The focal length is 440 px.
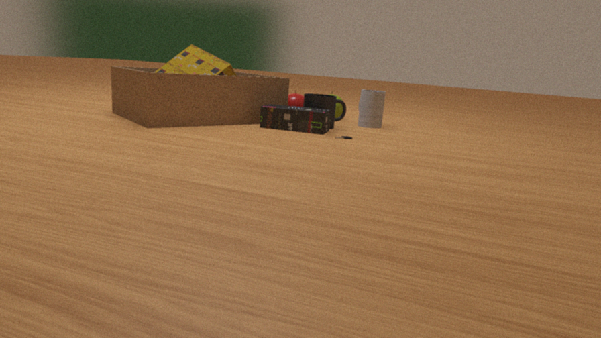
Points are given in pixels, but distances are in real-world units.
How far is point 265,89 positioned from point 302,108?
0.126 m

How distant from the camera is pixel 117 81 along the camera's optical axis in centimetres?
109.6

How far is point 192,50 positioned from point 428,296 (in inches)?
39.50

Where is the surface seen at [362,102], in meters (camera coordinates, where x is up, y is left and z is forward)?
(0.184, -0.171, 1.211)

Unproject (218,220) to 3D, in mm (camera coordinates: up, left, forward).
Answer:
(-54, 85, 452)

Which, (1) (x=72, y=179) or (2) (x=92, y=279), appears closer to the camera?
(2) (x=92, y=279)

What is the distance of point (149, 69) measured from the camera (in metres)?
1.180

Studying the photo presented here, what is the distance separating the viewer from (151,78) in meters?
0.939

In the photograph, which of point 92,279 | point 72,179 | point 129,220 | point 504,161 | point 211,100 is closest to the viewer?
point 92,279

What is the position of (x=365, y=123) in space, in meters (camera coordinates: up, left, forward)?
(0.127, -0.179, 1.213)

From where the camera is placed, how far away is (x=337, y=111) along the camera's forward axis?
1311 mm

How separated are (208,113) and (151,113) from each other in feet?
0.447

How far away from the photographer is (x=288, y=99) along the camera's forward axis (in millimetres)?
1175

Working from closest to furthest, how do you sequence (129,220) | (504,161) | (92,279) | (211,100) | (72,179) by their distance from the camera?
(92,279) → (129,220) → (72,179) → (504,161) → (211,100)

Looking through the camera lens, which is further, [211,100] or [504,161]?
[211,100]

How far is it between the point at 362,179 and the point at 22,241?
43.9 centimetres

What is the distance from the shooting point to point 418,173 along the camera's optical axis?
0.724 m

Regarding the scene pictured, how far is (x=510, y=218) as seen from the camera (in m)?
0.525

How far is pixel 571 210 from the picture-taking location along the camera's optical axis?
0.576m

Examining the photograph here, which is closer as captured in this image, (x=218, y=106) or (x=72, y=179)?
(x=72, y=179)

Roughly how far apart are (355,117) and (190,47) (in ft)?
1.868

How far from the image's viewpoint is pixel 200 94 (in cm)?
101.8

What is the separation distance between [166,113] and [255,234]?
2.090ft
